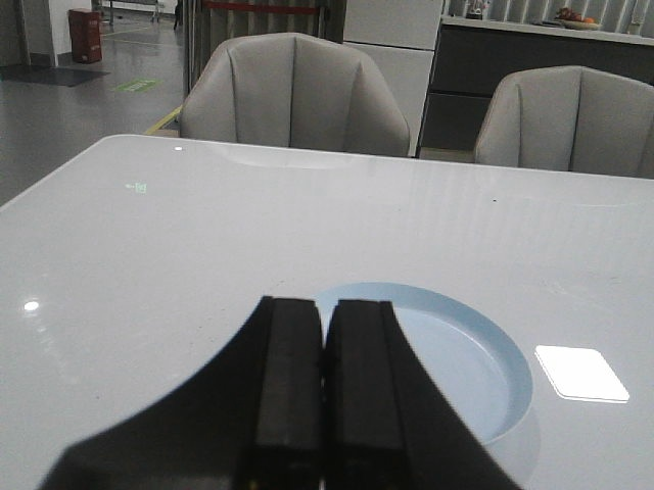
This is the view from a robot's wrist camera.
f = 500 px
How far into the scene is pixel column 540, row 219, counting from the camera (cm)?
roughly 69.0 cm
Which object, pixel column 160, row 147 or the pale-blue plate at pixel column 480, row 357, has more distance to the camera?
pixel column 160, row 147
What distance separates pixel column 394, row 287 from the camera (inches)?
roughly 18.3 in
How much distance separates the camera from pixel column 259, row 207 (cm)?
roughly 63.7 cm
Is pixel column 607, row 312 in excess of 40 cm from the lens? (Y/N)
Y
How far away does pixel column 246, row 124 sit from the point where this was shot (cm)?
roughly 111.0 cm
